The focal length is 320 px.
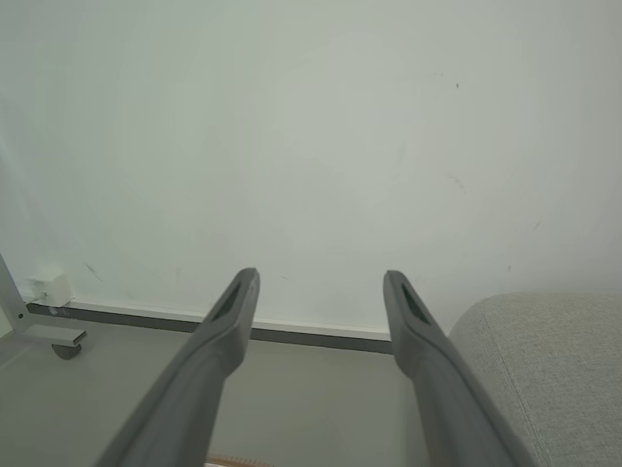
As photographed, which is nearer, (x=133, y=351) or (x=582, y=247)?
(x=582, y=247)

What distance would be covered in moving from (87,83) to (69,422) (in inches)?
27.73

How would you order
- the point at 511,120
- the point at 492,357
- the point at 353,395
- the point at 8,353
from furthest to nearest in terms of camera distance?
the point at 8,353
the point at 353,395
the point at 511,120
the point at 492,357

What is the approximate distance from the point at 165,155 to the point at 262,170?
21.5 cm

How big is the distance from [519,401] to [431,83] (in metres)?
0.488

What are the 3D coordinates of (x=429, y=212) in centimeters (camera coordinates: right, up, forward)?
(23.3, 4.2, 61.8)

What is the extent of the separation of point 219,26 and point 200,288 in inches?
22.39

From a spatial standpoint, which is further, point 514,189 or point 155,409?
point 514,189

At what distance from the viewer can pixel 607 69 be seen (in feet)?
1.543

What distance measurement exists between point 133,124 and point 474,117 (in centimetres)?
66.7

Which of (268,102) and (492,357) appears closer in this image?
(492,357)

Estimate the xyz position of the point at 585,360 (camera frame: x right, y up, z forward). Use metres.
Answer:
(0.263, -0.121, 0.275)

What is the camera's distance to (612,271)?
1.894 ft

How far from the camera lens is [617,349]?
27.6 cm

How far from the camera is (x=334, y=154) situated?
61.8cm

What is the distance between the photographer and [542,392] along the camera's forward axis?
0.265 metres

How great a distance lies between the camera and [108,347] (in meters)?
0.843

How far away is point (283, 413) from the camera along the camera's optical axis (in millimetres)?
631

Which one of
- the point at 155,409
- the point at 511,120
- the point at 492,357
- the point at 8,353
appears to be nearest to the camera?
the point at 155,409

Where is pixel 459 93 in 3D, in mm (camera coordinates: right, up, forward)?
(248, 234, 534)

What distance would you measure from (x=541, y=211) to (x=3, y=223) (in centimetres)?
132.0

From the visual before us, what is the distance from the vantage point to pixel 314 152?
624 millimetres

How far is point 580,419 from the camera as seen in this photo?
0.753 feet
